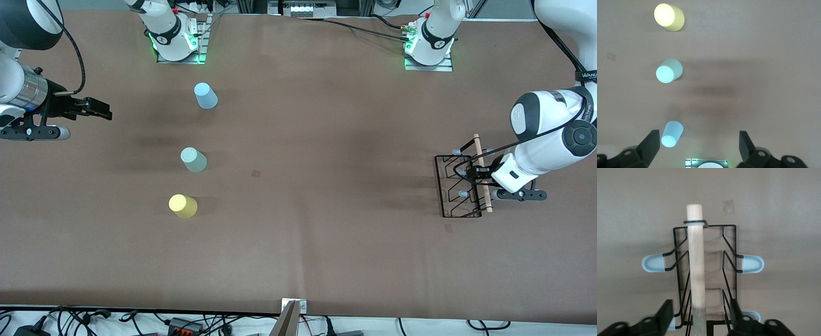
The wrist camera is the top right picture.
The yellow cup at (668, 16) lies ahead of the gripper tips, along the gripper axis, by 8.9 inches.
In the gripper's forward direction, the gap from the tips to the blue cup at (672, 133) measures 12.8 inches.
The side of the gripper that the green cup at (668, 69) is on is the left.
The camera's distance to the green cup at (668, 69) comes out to 16.0 inches.
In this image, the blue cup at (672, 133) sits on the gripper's left.
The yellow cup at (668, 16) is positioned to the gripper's left.
